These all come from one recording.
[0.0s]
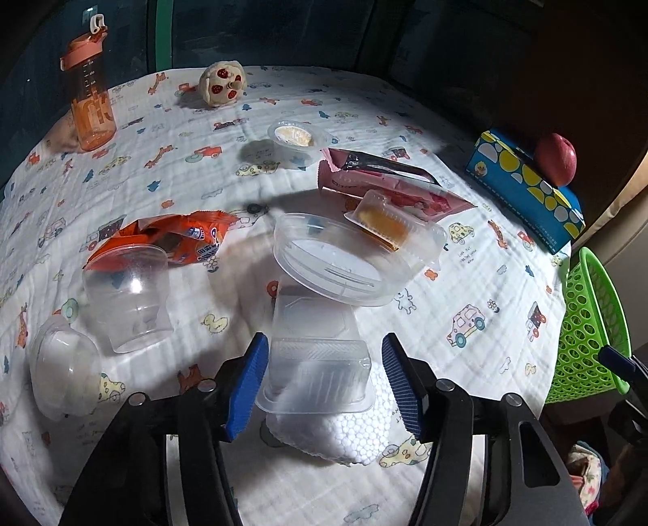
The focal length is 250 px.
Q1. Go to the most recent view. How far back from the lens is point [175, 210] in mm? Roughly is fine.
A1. ~196 mm.

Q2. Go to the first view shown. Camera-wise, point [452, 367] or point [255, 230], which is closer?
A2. Point [452, 367].

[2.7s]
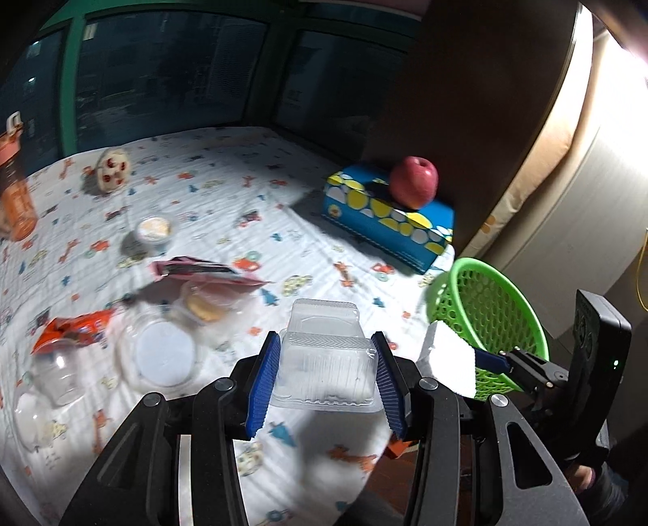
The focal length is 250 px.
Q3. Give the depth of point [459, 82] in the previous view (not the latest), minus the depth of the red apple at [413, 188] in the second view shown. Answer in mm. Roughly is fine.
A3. 118 mm.

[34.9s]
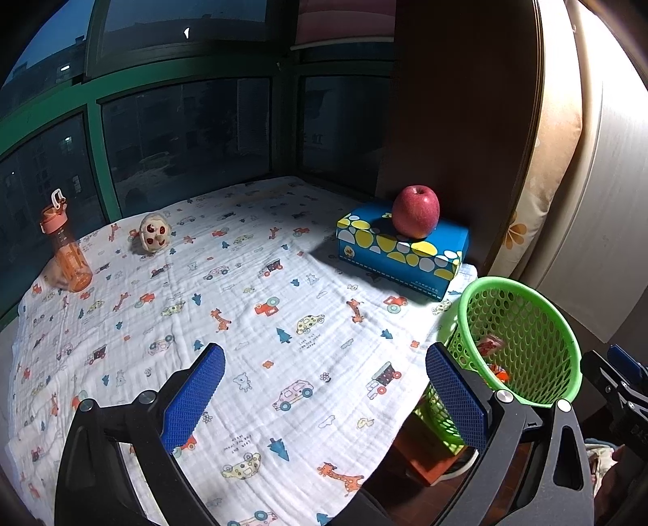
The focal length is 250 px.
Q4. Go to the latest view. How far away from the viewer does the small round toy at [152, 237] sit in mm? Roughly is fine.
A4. ~464 mm.

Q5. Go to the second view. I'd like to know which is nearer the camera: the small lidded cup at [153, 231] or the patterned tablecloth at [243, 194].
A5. The small lidded cup.

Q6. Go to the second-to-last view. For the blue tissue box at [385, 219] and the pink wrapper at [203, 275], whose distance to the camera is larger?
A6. The blue tissue box.

